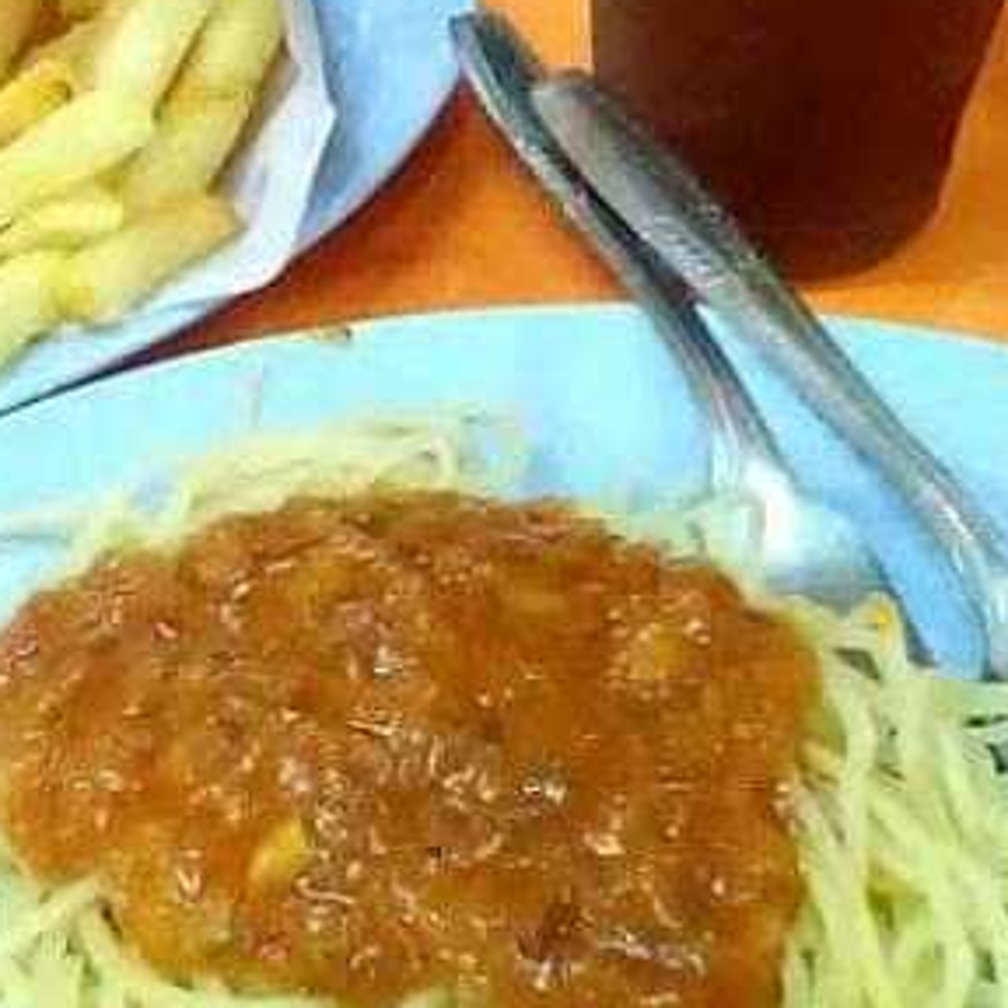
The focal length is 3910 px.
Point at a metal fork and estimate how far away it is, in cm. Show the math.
Position in the image: (691, 344)
Edge pixels: (467, 15), (852, 603)
Size in the image = sqrt((852 - 467)^2 + (603 - 15)^2) = 703 px
Real size ≈ 9.8 cm
Distance from the camera = focal length * real size / size in the image = 3910 * 9.8 / 703 = 54.5 cm
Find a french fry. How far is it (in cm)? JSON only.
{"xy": [50, 159], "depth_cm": 59.3}
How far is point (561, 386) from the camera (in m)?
0.565
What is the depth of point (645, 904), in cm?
47.3
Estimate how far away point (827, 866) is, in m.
0.497
